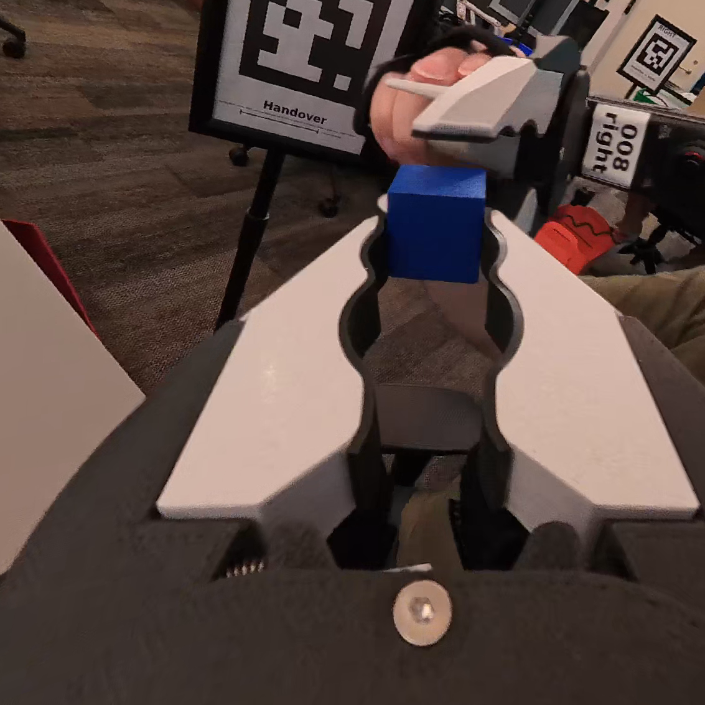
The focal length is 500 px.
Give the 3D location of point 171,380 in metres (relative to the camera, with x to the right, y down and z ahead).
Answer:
(-0.028, 0.003, 0.091)

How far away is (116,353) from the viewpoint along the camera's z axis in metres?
1.253

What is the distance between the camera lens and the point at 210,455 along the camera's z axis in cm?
7.8

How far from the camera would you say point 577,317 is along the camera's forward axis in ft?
0.291

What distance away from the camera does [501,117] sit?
14.0 cm

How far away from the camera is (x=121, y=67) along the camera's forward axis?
2.073m

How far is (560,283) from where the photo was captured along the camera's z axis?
9.6cm

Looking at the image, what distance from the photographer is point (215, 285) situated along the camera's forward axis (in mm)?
1476

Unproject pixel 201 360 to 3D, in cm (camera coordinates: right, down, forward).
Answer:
(-2.4, 0.0, 9.3)

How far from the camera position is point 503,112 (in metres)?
0.141

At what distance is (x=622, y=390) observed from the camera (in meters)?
0.075

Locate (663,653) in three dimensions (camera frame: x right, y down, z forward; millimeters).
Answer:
(30, 28, 49)
